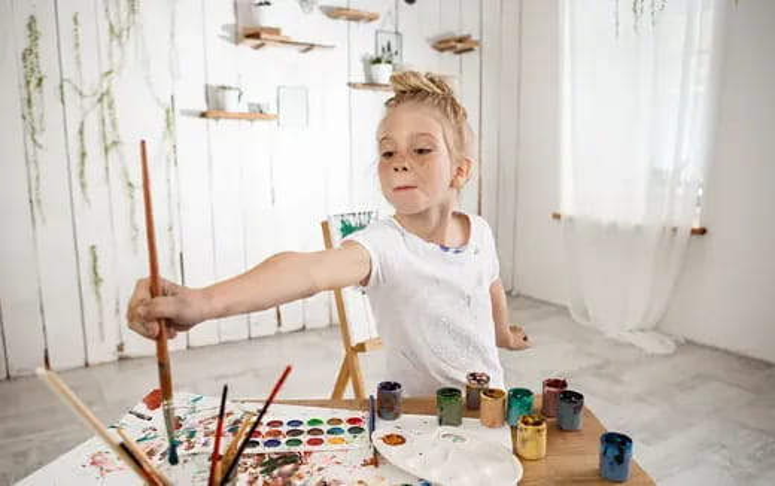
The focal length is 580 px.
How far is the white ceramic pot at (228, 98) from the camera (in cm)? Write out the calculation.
Edges: (228, 86), (228, 111)
Physical span ≈ 14.9 cm
Span in pixels = 111 - 86 = 25 px
Depth = focal length · physical span / span in pixels = 580 · 14.9 / 25 = 345.7 cm
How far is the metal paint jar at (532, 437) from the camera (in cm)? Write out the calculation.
Edges: (531, 414), (531, 460)
Physical span ≈ 7.1 cm
Span in pixels = 460 - 414 = 46 px
Depth = focal length · physical span / span in pixels = 580 · 7.1 / 46 = 89.5 cm
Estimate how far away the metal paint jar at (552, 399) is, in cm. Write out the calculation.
Edges: (555, 377), (553, 417)
Physical span ≈ 7.1 cm
Span in pixels = √((555 - 553)² + (417 - 377)²) = 40 px
Depth = focal length · physical span / span in pixels = 580 · 7.1 / 40 = 103.0 cm
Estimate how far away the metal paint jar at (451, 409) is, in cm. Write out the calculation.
Edges: (449, 387), (449, 426)
Physical span ≈ 6.6 cm
Span in pixels = 426 - 387 = 39 px
Depth = focal length · physical span / span in pixels = 580 · 6.6 / 39 = 98.2 cm
